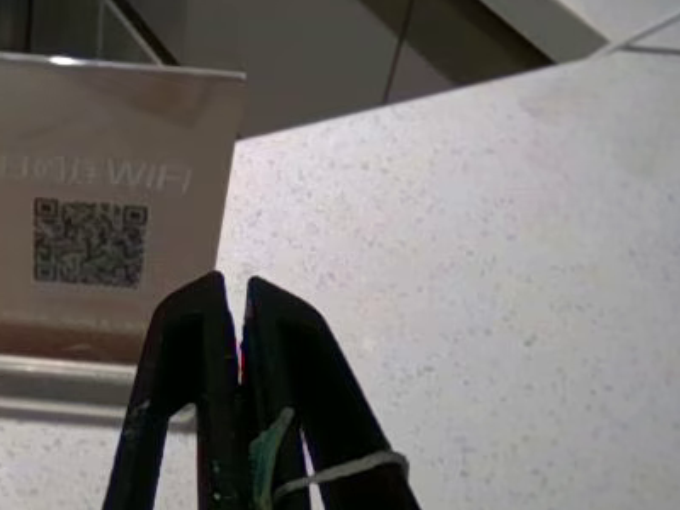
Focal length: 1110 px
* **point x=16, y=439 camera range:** 17.4 in
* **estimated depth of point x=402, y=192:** 24.0 in
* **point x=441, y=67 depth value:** 37.2 in
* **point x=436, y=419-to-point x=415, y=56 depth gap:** 18.8 in
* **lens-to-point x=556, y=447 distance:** 19.6 in
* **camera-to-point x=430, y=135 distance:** 25.7 in
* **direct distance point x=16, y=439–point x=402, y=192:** 10.1 in
